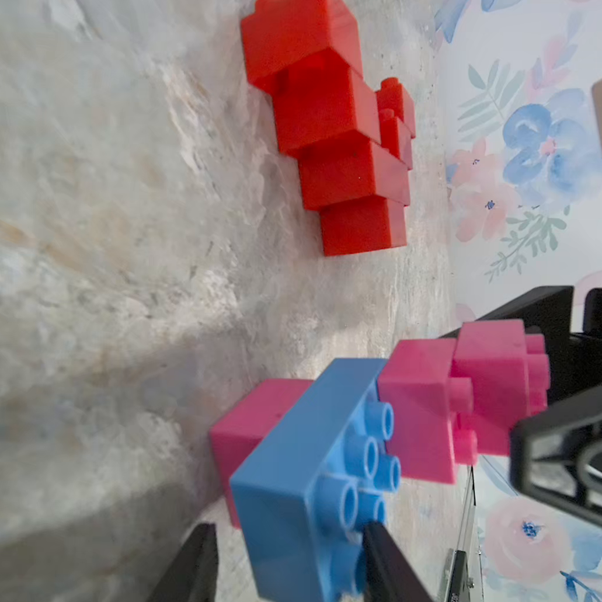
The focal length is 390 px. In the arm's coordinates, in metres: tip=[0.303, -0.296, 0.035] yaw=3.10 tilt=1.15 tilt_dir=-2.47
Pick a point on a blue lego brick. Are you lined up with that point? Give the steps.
Blue lego brick: pixel (301, 504)
Spot straight below the gripper: (213, 519)
Gap right in the picture ≈ -0.018 m (as if seen from straight overhead; perspective puts the point's pixel right of the landing spot)
Gap up in the picture ≈ 0.013 m
Picture right, in the arm's axes = (cos(yaw), sin(yaw)) = (cos(3.10), sin(3.10)) = (-0.999, 0.042)
Picture up, in the arm's axes = (-sin(yaw), cos(yaw)) = (-0.042, -0.999)
Move = gap right × picture right + gap up × picture up = -0.018 × (-0.999, 0.042) + 0.013 × (-0.042, -0.999) = (0.017, -0.014) m
Target = tip + move = (0.303, -0.296) + (0.017, -0.014) = (0.320, -0.310) m
Length of the move = √(0.017² + (-0.014)²) = 0.022 m
Lined up (within 0.02 m)? 0.022 ≥ 0.02, so no
